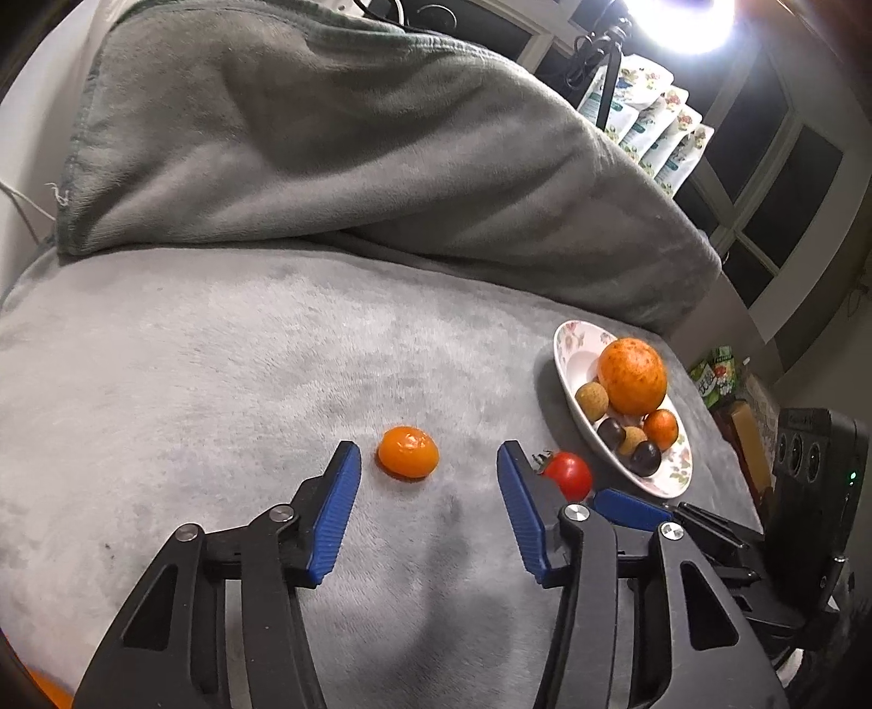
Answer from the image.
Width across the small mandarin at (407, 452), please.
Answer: 3.0 centimetres.
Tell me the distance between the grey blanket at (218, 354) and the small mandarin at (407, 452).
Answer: 11.0 centimetres.
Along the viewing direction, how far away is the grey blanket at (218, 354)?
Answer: 15.0 centimetres.
